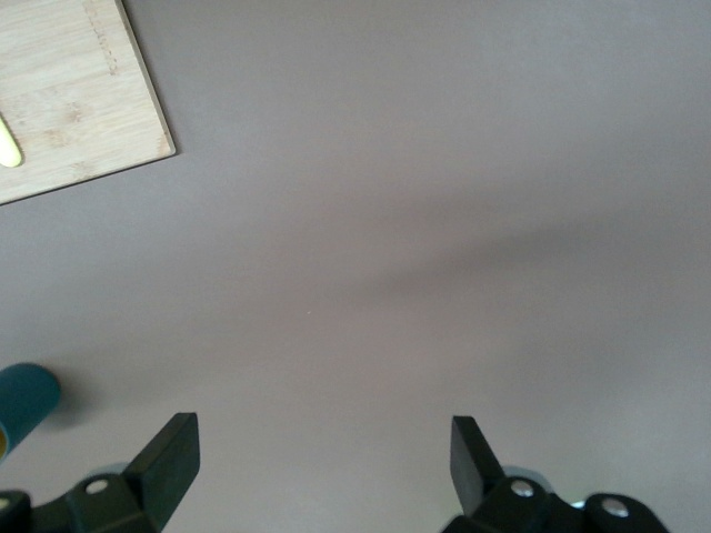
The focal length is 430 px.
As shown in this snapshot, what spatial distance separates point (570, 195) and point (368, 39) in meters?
0.299

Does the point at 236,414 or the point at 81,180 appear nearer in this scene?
the point at 81,180

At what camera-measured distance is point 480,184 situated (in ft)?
1.665

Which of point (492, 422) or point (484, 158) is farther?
point (492, 422)

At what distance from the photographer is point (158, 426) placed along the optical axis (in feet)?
1.827

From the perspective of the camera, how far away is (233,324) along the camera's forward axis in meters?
0.529

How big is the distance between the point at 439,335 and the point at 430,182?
0.639ft

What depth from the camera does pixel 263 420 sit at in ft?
1.855

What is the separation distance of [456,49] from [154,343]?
0.492 meters

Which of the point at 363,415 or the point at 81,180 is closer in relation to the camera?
the point at 81,180

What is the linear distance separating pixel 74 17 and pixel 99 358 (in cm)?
37.8

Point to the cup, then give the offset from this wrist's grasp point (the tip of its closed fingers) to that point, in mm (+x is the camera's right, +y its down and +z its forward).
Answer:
(22, 405), offset (-366, 95, 314)

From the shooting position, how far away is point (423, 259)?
0.526 metres

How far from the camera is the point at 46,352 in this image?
52.1 centimetres

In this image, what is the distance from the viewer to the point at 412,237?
517mm

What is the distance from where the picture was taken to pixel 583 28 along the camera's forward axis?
47.1 centimetres

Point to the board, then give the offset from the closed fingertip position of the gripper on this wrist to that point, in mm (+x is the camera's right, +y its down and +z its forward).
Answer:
(68,89), offset (-290, -245, 277)

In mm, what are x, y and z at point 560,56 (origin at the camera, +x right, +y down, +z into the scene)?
(226, -238, 477)

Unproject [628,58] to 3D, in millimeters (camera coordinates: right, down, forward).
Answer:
(306, -238, 483)
